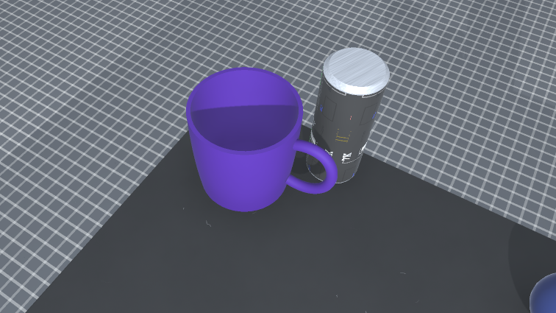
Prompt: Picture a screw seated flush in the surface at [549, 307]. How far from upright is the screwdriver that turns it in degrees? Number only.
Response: 64

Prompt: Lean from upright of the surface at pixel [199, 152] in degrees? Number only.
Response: 2

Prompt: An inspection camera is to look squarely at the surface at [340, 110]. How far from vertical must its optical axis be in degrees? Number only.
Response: 90

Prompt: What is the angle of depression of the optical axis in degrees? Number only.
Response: 53

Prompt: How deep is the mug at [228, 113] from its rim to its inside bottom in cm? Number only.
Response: 9.6

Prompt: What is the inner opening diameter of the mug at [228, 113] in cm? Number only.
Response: 9.1

